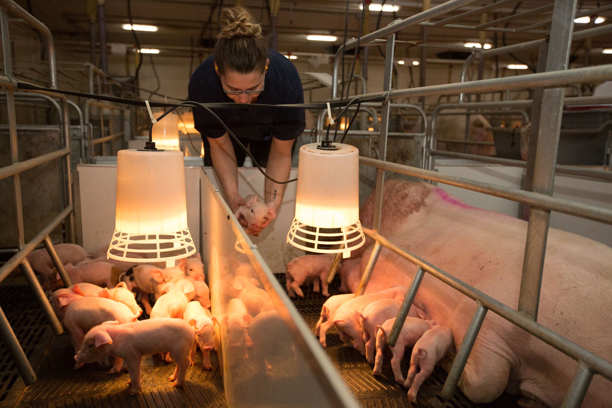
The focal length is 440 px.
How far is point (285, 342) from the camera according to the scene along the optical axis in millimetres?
622

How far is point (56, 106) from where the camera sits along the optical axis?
8.16 feet

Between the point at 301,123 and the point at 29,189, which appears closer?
the point at 301,123

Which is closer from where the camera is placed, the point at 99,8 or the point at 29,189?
the point at 29,189

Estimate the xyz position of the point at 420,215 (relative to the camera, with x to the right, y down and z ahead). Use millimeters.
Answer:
(573, 58, 2207)

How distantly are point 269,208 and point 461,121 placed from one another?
520cm

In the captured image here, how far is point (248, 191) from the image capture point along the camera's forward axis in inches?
98.0

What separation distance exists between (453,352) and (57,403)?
1.24 metres

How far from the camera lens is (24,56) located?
6871 mm

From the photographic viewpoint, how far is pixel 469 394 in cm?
132

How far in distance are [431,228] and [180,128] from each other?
499cm

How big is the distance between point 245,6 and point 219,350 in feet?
18.5

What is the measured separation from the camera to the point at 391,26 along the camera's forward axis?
1.71 metres

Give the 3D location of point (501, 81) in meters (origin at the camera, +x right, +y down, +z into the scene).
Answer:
(0.49, -0.31, 1.12)

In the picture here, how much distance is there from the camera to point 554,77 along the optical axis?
38.3 inches

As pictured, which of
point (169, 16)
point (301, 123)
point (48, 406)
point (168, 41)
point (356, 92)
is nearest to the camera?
point (48, 406)

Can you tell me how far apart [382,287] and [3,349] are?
1.46 m

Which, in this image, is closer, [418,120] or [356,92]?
[356,92]

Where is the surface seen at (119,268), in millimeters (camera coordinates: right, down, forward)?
(-866, 300, 2049)

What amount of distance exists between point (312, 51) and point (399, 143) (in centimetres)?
797

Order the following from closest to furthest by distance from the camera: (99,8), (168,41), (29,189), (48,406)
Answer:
1. (48,406)
2. (29,189)
3. (99,8)
4. (168,41)

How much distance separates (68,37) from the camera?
28.6 ft

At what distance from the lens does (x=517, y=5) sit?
5133 mm
